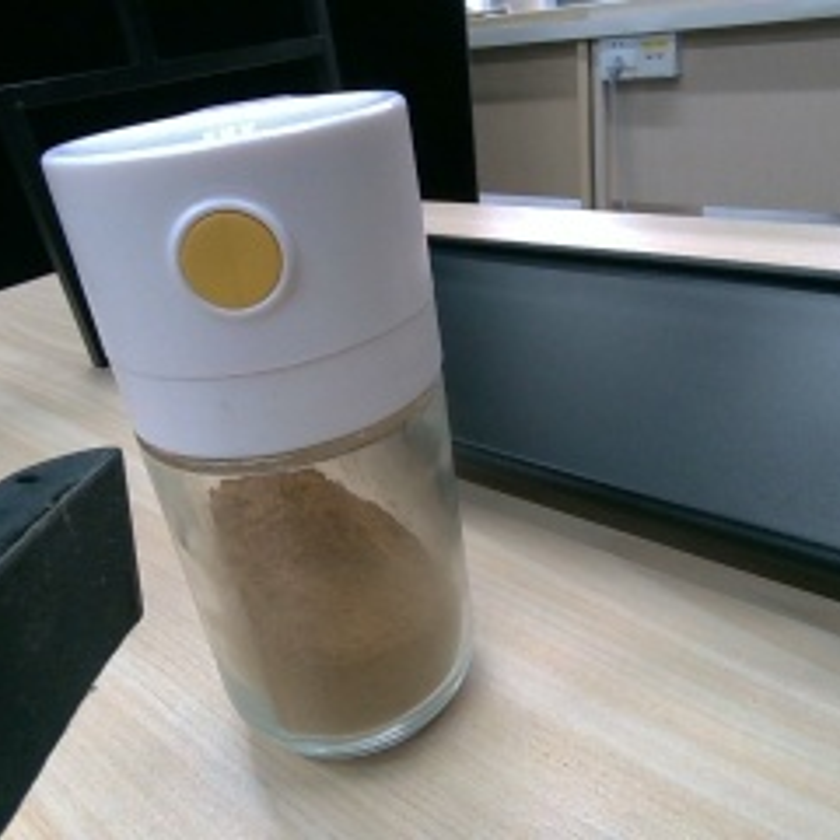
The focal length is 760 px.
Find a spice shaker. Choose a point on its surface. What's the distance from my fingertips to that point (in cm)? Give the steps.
Where the fingertips would meet: at (488, 479), depth ≈ 11.2 cm
Spice shaker: at (243, 222), depth ≈ 10.2 cm
Forward = object depth - fingertip depth = 10.2 - 11.2 = -1.0 cm
Right of the fingertips ≈ -3.4 cm
Down from the fingertips ≈ -3.5 cm
Total distance = √(forward² + right² + down²) = √((-1.0)² + (-3.4)² + (-3.5)²) = 5.0 cm
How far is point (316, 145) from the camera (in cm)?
10.2
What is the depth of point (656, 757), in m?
0.160
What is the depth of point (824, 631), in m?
0.183
